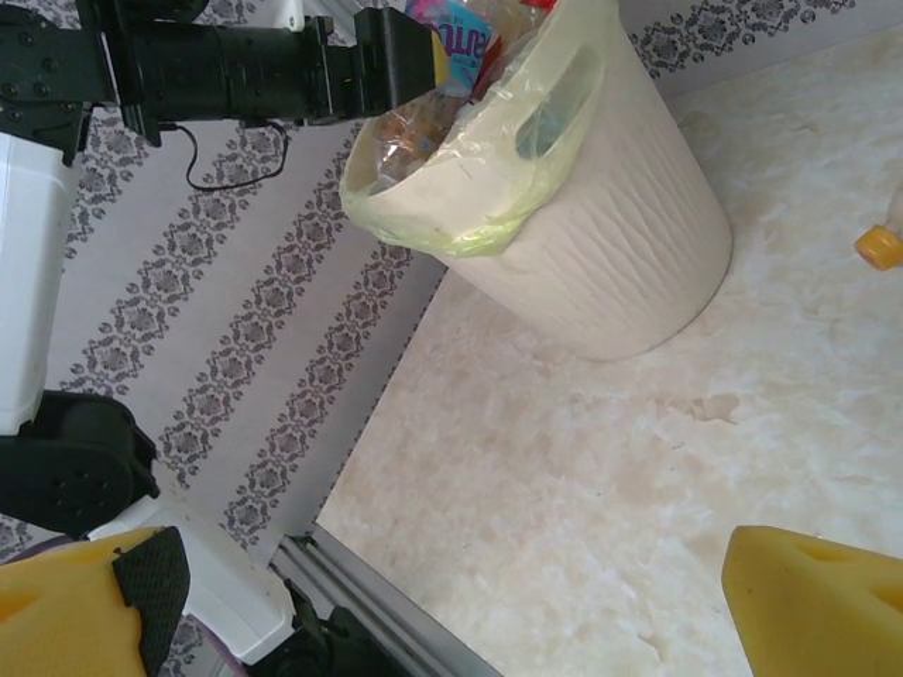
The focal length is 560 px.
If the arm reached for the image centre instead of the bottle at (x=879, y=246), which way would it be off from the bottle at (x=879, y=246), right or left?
Left
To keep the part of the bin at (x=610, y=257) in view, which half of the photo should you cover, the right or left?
Left
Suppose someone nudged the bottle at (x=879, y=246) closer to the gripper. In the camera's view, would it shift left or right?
Left
